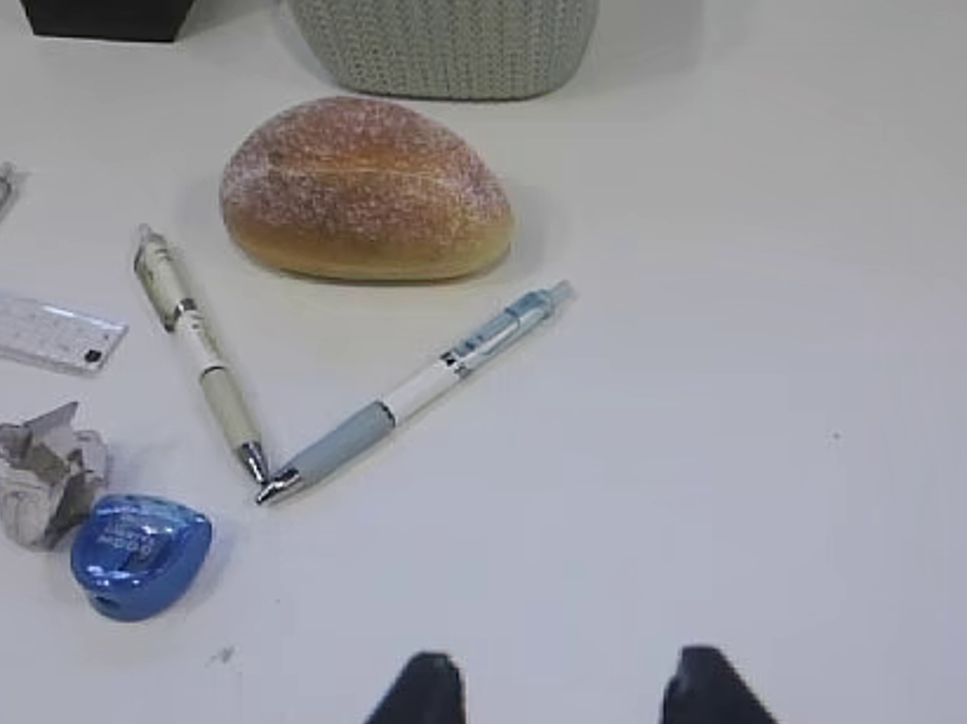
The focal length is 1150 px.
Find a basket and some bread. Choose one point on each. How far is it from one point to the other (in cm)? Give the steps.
Basket: pixel (417, 10), depth ≈ 49.6 cm
Bread: pixel (351, 186), depth ≈ 42.1 cm
Offset across the image ≈ 9.3 cm
Depth offset = 49.6 - 42.1 = 7.5 cm
Distance = √(offset across the image² + depth offset²) = √(9.3² + 7.5²) = 11.9 cm
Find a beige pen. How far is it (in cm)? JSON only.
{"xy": [156, 269], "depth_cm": 46.0}
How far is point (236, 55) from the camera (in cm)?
56.6
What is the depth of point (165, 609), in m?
0.37
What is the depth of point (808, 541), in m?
0.39
